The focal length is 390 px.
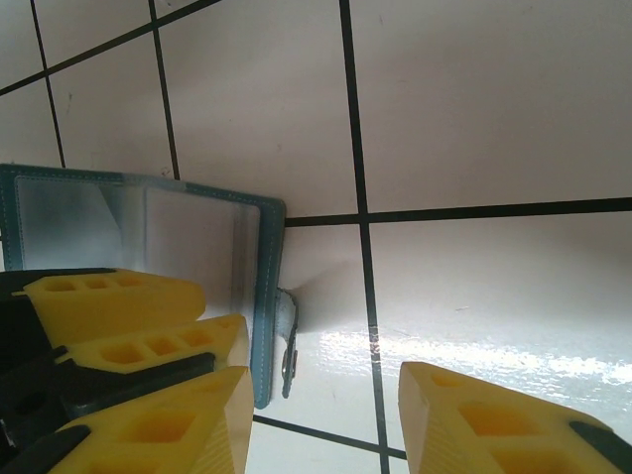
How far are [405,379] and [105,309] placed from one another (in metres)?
0.109

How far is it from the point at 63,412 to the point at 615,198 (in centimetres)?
15.5

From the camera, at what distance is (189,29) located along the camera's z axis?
0.180m

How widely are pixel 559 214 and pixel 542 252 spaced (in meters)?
0.013

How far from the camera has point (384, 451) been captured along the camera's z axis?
0.166 metres

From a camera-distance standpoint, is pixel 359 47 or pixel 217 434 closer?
pixel 217 434

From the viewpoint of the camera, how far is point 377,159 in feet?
0.482

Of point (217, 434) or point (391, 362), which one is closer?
point (217, 434)

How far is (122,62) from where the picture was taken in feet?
0.673

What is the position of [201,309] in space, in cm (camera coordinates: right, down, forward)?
(-5.0, 3.2, 17.0)

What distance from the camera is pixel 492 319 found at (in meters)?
0.136

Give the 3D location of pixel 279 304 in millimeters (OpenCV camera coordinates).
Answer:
(-17, 31, 177)

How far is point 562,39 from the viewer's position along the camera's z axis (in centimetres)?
11.4

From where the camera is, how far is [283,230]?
0.171 m

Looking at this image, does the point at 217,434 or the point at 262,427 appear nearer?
the point at 217,434

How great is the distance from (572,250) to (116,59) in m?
0.227

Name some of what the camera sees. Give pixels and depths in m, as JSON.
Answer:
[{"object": "card holder", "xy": [197, 232], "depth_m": 0.190}]

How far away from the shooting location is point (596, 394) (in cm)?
12.4
